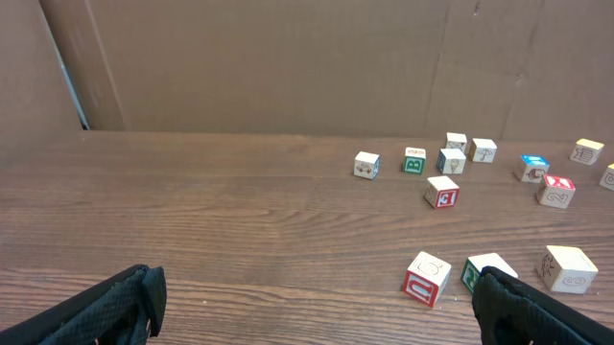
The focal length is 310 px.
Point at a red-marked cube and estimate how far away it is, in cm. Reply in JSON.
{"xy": [427, 279], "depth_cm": 27.1}
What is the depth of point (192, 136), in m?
0.635
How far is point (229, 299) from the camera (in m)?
0.290
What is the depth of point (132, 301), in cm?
8.2
